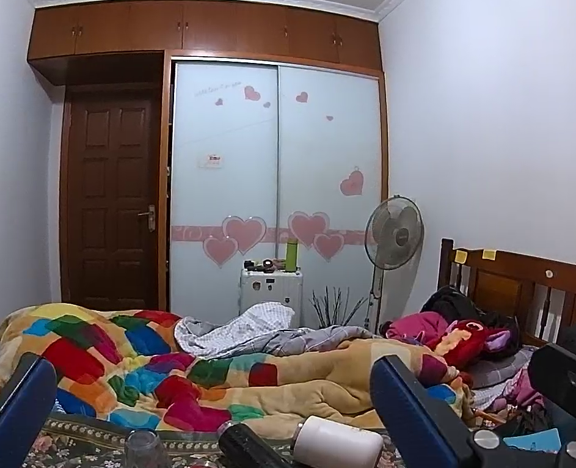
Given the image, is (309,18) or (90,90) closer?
(309,18)

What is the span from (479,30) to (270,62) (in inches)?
54.64

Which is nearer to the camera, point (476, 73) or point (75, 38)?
point (476, 73)

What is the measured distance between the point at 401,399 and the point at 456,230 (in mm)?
1972

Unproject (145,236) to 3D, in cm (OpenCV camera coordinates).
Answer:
(-110.8, 1.6, 279.5)

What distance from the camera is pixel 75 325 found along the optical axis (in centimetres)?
95.8

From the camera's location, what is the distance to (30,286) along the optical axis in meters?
2.20

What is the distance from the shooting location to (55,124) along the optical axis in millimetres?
2543

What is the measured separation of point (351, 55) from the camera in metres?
2.50

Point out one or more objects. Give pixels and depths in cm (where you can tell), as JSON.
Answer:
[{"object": "clear glass", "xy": [145, 454]}, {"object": "white cup", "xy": [338, 446], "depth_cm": 49.8}]

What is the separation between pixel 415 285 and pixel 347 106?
4.185 ft

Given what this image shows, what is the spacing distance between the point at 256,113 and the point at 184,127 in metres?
0.48

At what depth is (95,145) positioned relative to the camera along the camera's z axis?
2.66m

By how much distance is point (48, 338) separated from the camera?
2.759 feet

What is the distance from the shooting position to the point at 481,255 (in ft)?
5.19

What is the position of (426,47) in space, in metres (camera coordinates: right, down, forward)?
(0.890, -1.119, 1.991)

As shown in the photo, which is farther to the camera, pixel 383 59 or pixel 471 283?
pixel 383 59

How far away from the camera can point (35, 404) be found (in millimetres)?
81
